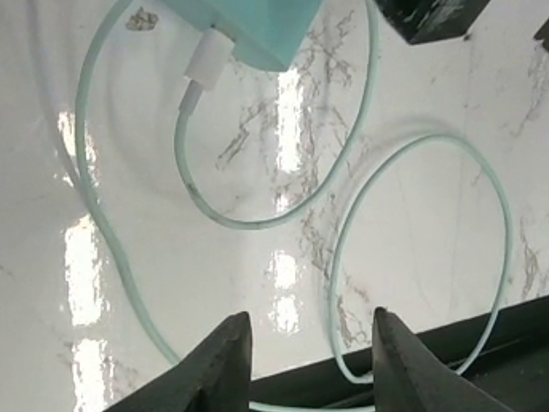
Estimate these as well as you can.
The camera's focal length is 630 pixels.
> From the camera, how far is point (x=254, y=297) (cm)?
25.3cm
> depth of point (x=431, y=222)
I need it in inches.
12.1in
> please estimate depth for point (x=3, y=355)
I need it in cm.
20.1cm
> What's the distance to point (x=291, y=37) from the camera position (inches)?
7.4in
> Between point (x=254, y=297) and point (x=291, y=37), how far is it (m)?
0.109m
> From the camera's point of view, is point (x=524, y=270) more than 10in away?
yep
